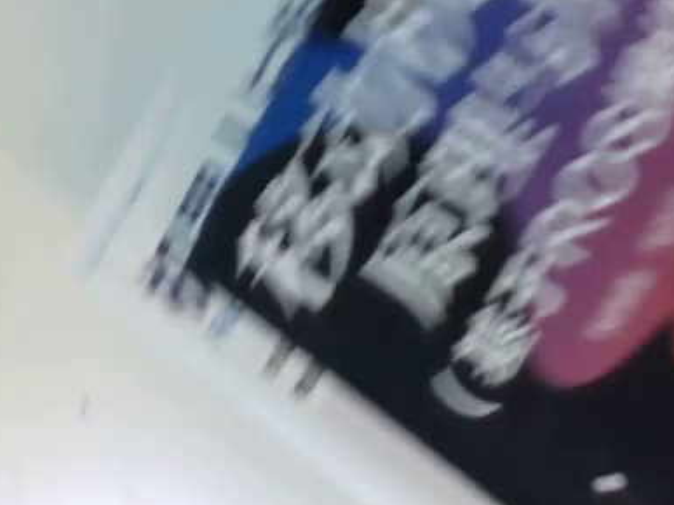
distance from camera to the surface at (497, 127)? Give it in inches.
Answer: 9.1 in.
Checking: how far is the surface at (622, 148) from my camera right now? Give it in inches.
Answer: 8.5 in.
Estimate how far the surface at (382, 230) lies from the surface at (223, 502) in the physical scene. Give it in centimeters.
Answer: 12.3 cm.
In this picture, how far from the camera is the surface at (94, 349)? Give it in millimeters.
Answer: 357 mm.
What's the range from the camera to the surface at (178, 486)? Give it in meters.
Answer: 0.332 m.
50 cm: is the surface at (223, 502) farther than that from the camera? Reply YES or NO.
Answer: NO.
